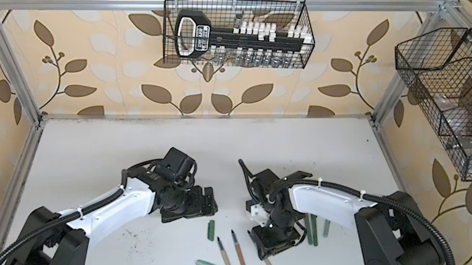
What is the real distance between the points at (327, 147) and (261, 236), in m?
0.476
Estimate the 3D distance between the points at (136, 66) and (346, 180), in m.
0.727
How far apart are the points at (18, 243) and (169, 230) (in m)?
0.564
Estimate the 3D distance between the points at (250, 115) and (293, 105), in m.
0.149
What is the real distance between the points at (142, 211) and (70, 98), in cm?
73.3
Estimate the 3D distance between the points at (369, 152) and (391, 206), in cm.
66.0
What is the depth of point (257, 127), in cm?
123.4
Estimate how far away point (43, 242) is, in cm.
53.0
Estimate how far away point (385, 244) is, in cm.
50.4
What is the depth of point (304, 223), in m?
0.967
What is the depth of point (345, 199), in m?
0.585
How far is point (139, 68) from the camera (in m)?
1.126
